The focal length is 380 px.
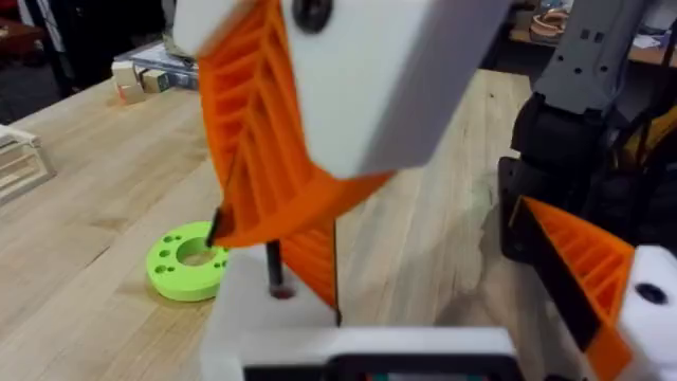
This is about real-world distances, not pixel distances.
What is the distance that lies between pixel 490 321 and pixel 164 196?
1.221 feet

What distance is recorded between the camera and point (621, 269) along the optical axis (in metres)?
0.149

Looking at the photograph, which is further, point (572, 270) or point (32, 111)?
point (32, 111)

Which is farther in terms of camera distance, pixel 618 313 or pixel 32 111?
pixel 32 111

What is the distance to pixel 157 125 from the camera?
58.6 centimetres

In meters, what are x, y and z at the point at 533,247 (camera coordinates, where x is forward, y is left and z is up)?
(0.186, -0.096, -0.025)

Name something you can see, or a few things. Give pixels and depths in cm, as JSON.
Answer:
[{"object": "bright green holed disc", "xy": [188, 260], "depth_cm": 37.3}]

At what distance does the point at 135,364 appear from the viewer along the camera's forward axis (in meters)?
0.292

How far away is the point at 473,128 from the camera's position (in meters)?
0.629

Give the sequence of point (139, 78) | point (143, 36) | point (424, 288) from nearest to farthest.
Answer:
point (424, 288) → point (139, 78) → point (143, 36)

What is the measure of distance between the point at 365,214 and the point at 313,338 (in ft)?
1.136

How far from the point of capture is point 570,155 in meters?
0.375

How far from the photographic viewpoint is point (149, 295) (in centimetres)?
34.1

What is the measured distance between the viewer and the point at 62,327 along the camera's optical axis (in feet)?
1.028

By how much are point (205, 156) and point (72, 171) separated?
0.527 ft

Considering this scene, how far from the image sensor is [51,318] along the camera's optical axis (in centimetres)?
32.0

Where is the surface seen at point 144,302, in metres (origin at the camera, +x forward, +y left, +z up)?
(0.336, 0.167, -0.094)

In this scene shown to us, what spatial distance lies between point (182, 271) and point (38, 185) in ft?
0.854
